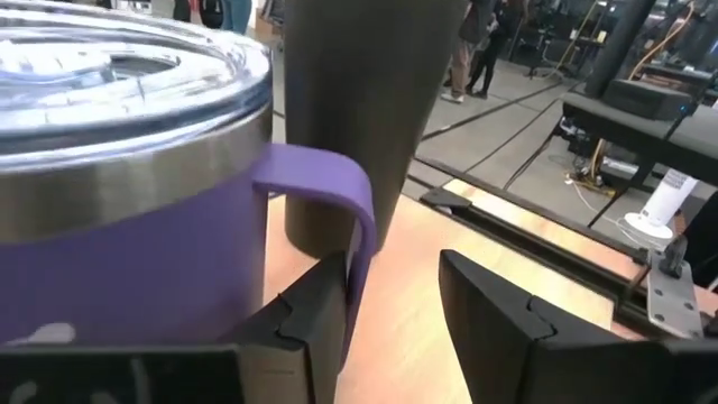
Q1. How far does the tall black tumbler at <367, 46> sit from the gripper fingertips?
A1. Around 7.9 cm

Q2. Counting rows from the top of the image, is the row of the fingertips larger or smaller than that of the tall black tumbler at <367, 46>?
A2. Larger

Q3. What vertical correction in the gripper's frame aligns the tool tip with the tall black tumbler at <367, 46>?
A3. 6.5 cm up

